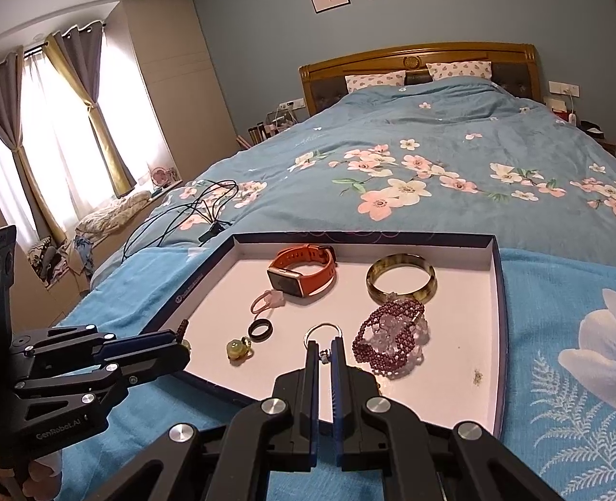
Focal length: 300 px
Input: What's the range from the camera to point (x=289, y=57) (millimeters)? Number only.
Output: 2152
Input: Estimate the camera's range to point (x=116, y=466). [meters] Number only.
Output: 0.156
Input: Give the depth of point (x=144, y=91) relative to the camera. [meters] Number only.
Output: 1.955
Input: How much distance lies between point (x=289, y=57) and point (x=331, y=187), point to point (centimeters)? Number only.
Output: 220.3
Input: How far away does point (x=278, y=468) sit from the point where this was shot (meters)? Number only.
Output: 0.063
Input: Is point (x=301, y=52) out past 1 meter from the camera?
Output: yes
